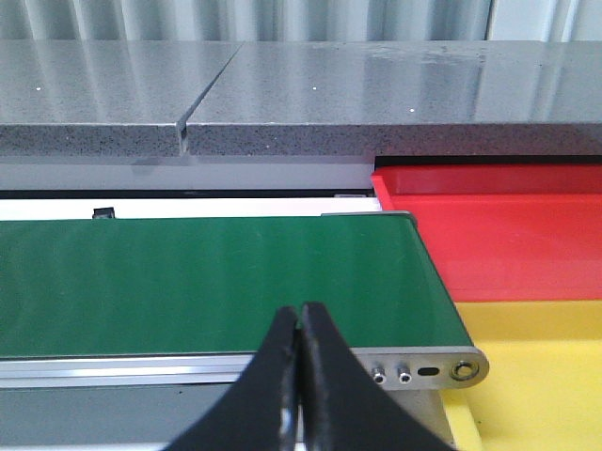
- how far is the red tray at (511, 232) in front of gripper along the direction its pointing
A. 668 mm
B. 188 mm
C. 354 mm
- C. 354 mm
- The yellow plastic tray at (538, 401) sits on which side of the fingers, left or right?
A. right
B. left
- A. right
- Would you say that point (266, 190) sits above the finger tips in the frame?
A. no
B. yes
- B. yes
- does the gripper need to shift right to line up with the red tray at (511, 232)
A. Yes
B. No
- A. Yes
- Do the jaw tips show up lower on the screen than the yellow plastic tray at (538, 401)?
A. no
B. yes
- A. no
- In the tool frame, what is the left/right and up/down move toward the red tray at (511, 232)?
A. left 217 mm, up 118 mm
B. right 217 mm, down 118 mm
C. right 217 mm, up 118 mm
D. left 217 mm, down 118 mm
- B. right 217 mm, down 118 mm
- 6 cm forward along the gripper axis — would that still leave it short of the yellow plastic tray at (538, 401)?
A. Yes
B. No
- A. Yes
